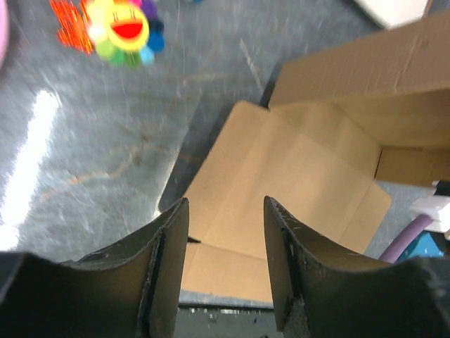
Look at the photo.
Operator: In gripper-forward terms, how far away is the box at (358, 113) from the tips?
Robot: 0.212 metres
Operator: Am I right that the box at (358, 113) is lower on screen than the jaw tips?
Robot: no
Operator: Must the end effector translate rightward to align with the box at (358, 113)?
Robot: yes
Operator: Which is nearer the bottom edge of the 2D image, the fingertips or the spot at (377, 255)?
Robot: the spot at (377, 255)
